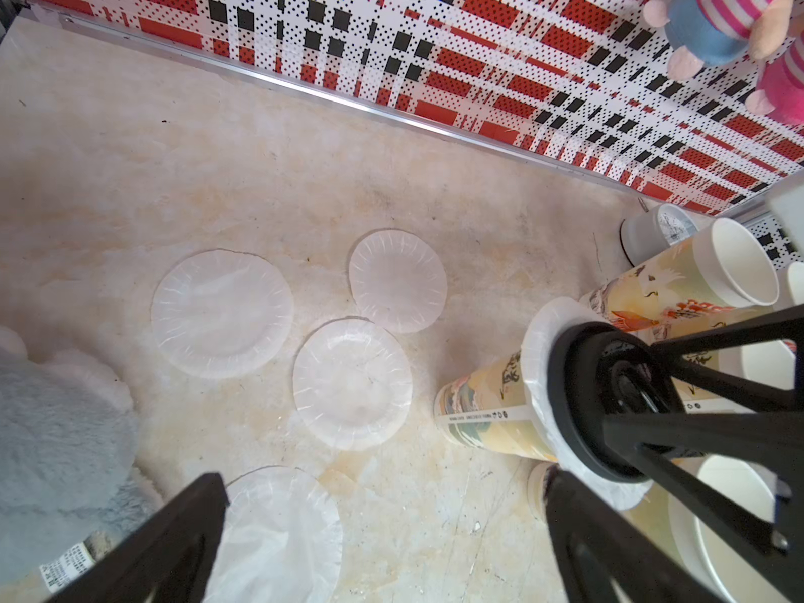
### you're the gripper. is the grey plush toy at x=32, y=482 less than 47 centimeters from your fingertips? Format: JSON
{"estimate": true}

